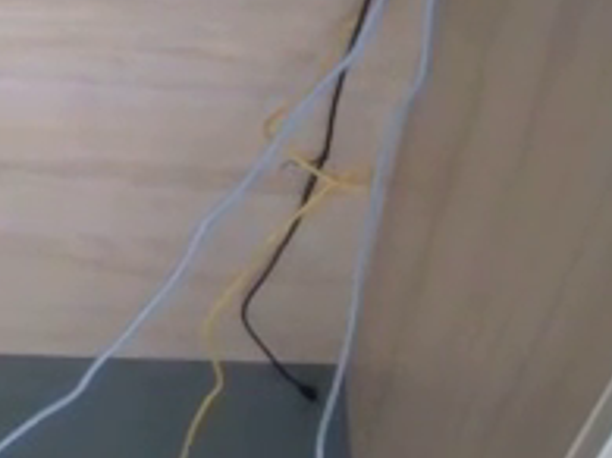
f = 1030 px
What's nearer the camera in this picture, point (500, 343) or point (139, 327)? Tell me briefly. Point (500, 343), I think.
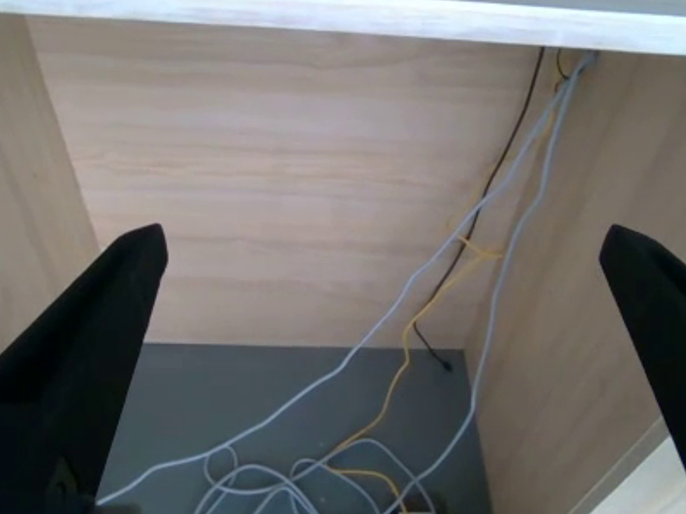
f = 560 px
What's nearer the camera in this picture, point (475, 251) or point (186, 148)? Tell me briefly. Point (186, 148), I think.
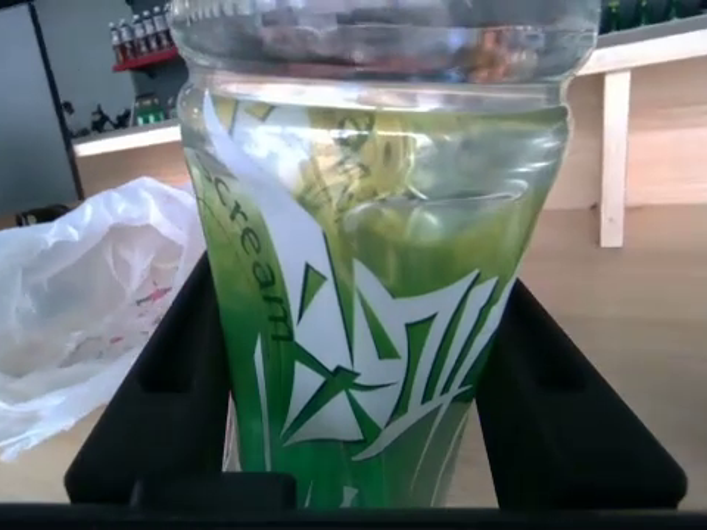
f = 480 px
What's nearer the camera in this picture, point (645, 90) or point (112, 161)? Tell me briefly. Point (645, 90), I think.
